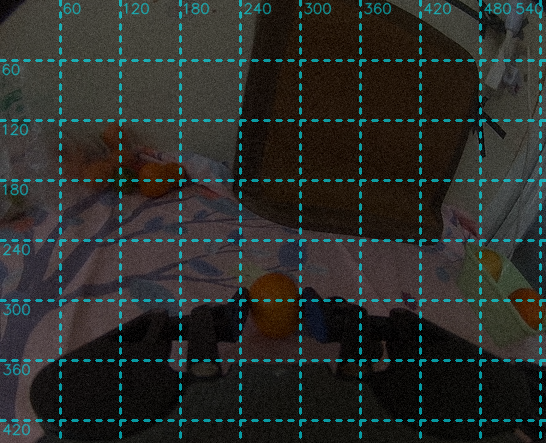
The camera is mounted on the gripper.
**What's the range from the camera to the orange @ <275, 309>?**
13.5 centimetres

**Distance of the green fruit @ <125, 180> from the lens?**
23.1 centimetres

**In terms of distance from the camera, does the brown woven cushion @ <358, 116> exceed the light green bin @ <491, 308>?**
Yes

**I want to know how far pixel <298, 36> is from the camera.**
23.1 centimetres

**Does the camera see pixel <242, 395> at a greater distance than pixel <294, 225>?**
No

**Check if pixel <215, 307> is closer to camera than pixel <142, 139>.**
Yes

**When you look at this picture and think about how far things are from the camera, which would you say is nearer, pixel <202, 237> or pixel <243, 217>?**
Pixel <202, 237>

